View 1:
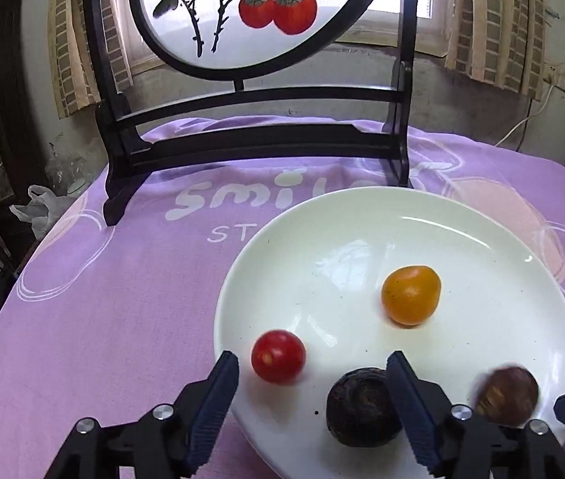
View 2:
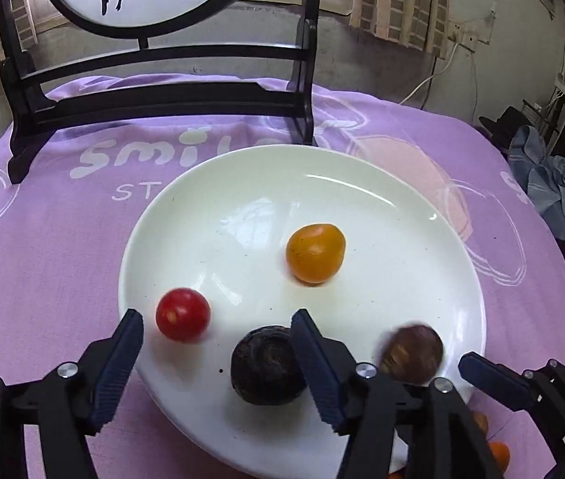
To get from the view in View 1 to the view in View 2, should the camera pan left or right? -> Right
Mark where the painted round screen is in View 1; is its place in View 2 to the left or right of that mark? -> Left
